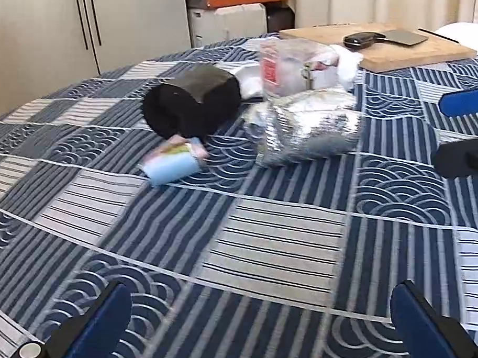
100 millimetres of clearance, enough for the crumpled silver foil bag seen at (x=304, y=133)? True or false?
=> True
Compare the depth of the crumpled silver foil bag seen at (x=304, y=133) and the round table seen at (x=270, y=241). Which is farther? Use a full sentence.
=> From the camera's viewpoint, the farther of the crumpled silver foil bag seen at (x=304, y=133) and the round table seen at (x=270, y=241) is the crumpled silver foil bag.
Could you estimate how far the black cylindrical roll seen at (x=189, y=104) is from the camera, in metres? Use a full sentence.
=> The distance from the camera to the black cylindrical roll seen at (x=189, y=104) is 0.252 metres.
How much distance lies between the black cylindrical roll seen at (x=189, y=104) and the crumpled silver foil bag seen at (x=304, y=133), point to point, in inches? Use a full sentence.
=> The direct distance between the black cylindrical roll seen at (x=189, y=104) and the crumpled silver foil bag seen at (x=304, y=133) works out to 3.8 inches.
